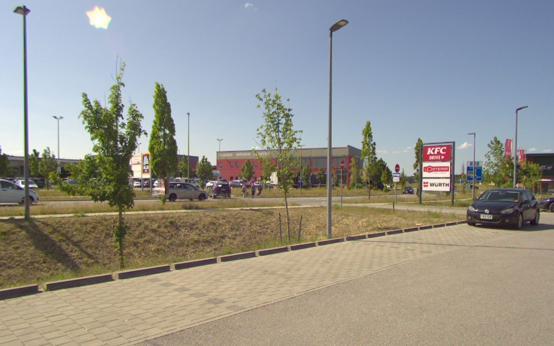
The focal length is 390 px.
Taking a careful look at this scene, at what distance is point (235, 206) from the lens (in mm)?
23690

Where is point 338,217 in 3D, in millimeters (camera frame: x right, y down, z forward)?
(2959, 2139, 19524)

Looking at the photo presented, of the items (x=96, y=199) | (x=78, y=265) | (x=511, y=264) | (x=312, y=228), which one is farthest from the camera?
(x=312, y=228)

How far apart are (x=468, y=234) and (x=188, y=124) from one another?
149ft

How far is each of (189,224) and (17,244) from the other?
648 centimetres

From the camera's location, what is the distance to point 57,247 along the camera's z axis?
11.9 m

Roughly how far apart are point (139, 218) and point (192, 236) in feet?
7.43

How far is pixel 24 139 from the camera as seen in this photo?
1284cm

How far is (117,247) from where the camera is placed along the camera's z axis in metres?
10.8

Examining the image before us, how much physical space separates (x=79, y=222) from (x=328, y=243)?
355 inches

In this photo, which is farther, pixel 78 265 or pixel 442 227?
pixel 442 227

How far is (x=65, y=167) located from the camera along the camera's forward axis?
11.5m

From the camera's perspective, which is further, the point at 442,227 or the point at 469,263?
the point at 442,227

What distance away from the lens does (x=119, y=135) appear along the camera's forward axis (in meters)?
10.6

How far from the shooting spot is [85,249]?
12.4 m

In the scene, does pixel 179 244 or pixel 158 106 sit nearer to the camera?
pixel 179 244

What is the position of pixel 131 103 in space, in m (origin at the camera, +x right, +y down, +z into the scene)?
(-3.94, -1.81, 10.38)

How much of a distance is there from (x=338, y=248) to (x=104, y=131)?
685cm

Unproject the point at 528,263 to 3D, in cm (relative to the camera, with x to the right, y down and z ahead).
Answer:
(494, 172, 818)

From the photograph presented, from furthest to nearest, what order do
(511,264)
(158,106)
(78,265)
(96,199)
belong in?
(158,106) → (78,265) → (96,199) → (511,264)

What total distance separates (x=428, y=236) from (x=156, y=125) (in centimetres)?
1499

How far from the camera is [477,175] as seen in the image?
76143 mm

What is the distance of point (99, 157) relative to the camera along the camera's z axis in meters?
9.45
